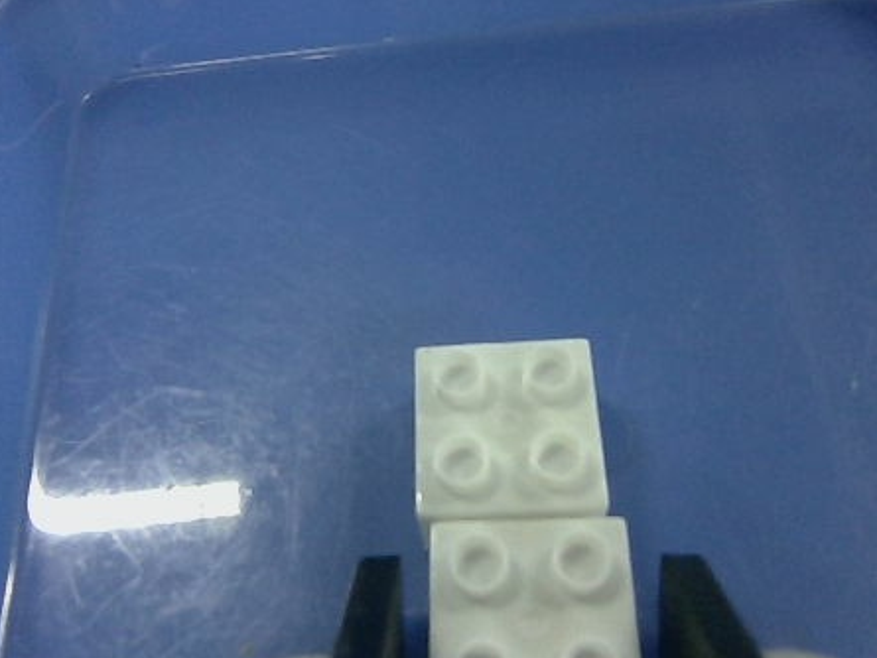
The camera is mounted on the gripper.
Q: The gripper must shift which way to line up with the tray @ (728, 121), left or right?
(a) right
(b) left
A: (a) right
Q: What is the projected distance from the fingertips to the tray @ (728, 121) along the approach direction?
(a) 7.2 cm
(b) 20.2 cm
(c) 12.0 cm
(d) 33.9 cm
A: (a) 7.2 cm
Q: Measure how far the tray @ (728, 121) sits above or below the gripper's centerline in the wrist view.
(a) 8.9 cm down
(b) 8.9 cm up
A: (b) 8.9 cm up
